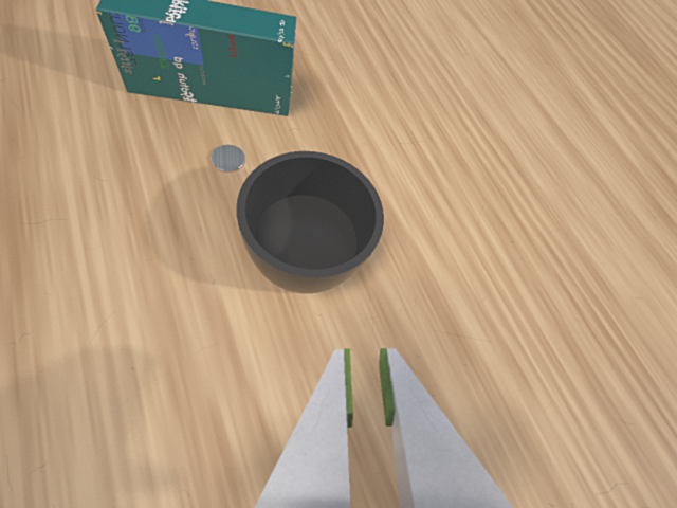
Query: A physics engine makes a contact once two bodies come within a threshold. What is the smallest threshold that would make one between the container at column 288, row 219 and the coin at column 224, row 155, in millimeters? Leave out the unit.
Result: 30
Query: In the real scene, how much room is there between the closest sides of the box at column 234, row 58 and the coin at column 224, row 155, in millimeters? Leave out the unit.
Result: 32
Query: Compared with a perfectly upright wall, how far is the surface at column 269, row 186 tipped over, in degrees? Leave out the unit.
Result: 7
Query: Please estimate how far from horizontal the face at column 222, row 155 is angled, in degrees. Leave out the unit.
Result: 0
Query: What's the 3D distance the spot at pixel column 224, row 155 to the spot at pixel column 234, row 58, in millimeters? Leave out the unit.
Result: 55
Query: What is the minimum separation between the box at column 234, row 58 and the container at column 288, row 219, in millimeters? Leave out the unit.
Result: 58
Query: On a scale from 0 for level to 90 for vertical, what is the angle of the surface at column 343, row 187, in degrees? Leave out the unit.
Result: 83
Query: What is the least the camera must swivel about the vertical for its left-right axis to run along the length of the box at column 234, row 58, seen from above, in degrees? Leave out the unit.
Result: 2
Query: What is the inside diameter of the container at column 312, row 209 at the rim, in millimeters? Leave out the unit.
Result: 65
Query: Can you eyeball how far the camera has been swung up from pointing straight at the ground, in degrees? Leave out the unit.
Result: 28
